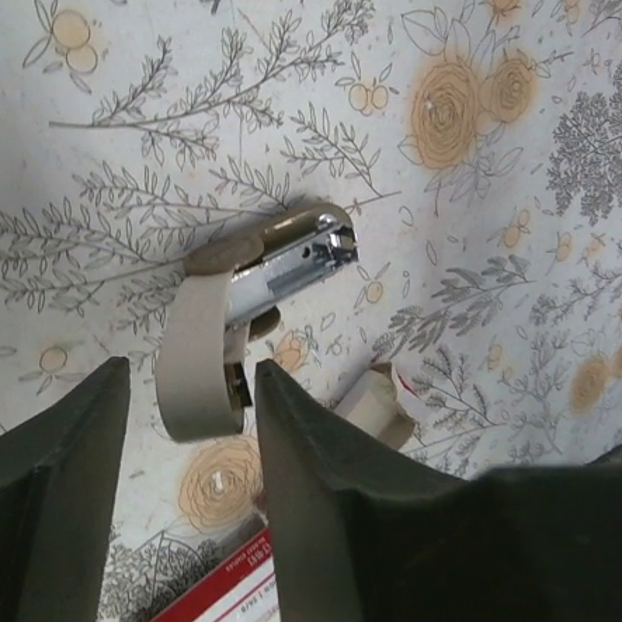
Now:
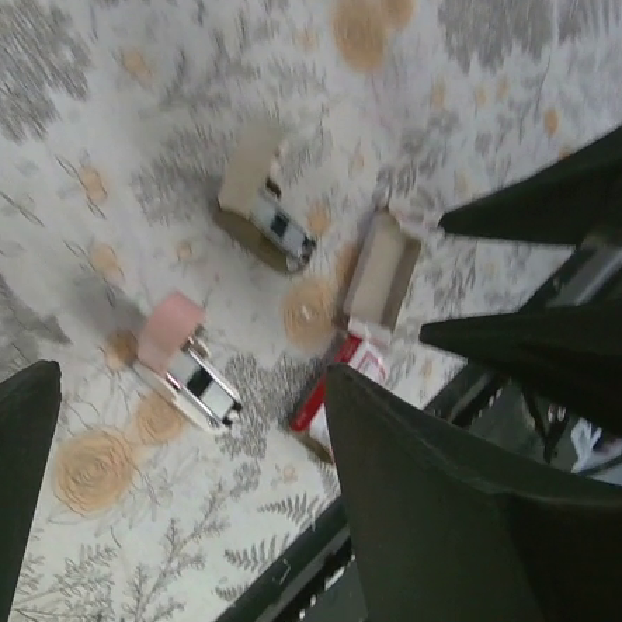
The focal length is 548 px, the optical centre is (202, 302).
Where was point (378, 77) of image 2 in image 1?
[448, 183]
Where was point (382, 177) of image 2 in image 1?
[399, 322]
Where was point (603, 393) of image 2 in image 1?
moved
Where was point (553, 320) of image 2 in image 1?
moved
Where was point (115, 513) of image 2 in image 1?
out of view
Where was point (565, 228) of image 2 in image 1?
moved
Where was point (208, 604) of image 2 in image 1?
out of view
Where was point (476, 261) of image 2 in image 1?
[474, 452]
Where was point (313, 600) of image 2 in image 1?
out of view
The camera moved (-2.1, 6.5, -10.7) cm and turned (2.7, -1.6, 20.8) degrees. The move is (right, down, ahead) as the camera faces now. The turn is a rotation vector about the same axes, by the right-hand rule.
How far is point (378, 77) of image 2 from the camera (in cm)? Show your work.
Match in image 1: (448, 183)
Lens distortion: small
Without the rotation = (448, 183) rotated by (-2.7, 1.6, -20.8) degrees = (409, 126)
Shift in y = 126 - 77 = 49 px
Pixels from centre = 126 - 302 = -176 px
Depth = (focal length * move down - pixels from centre * move ahead) / shift = (548 * 6.5 - (-176) * (-10.7)) / 49 = (3562 - 1883.2) / 49 = 1678.8 / 49 = 34.3 cm
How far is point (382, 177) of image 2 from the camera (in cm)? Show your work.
Match in image 1: (399, 322)
Lens distortion: small
Without the rotation = (399, 322) rotated by (-2.7, 1.6, -20.8) degrees = (415, 273)
Shift in y = 273 - 177 = 96 px
Pixels from centre = 273 - 302 = -29 px
Depth = (focal length * move down - pixels from centre * move ahead) / shift = (548 * 6.5 - (-29) * (-10.7)) / 96 = (3562 - 310.3) / 96 = 3251.7 / 96 = 33.9 cm
